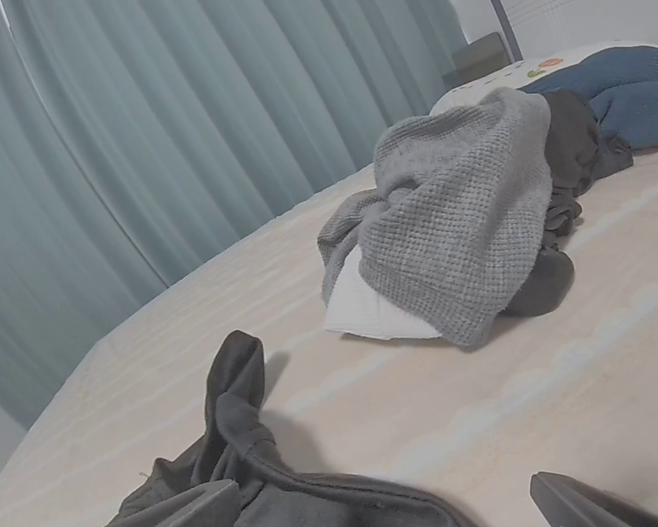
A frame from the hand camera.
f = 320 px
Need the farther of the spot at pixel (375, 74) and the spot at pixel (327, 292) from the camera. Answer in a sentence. That would be the spot at pixel (375, 74).
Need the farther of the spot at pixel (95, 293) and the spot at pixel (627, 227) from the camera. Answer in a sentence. That would be the spot at pixel (95, 293).
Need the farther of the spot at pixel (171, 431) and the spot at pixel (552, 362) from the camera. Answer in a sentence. That would be the spot at pixel (171, 431).
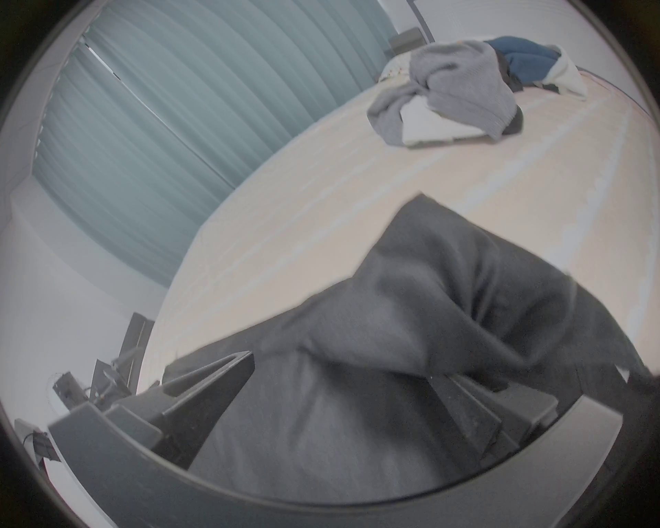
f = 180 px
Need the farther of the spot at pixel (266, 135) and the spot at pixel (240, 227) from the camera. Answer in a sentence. That would be the spot at pixel (266, 135).
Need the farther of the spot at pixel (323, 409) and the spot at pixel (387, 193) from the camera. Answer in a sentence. That would be the spot at pixel (387, 193).
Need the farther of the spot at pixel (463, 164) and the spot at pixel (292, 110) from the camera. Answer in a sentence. That would be the spot at pixel (292, 110).
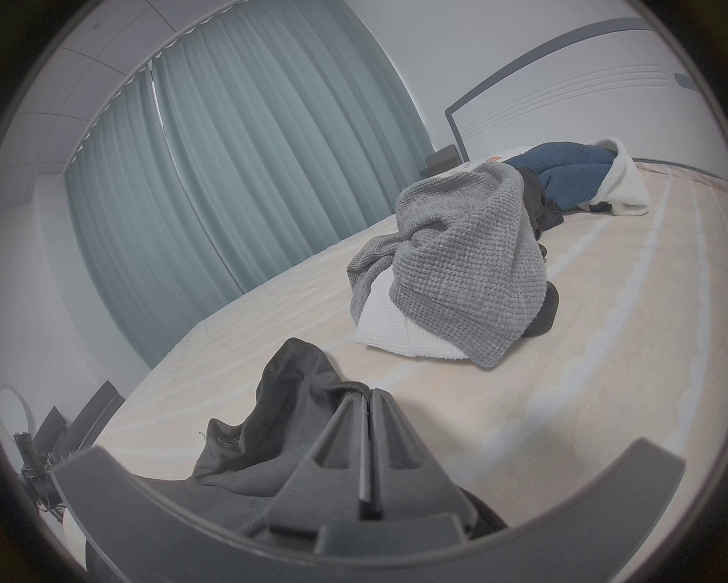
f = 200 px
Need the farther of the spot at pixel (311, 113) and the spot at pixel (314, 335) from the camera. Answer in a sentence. That would be the spot at pixel (311, 113).
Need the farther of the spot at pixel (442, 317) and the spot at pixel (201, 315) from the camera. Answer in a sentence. That would be the spot at pixel (201, 315).
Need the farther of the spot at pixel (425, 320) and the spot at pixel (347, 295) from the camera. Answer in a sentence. That would be the spot at pixel (347, 295).
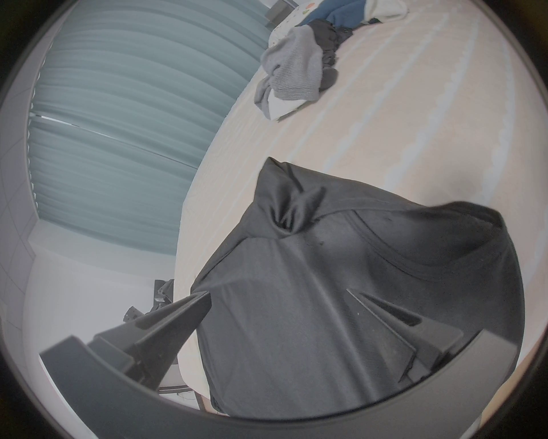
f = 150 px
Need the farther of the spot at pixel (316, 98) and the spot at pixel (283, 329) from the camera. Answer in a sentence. That would be the spot at pixel (316, 98).
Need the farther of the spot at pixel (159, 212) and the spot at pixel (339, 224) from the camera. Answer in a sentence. That would be the spot at pixel (159, 212).
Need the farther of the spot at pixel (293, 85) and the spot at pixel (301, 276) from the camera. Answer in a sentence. That would be the spot at pixel (293, 85).
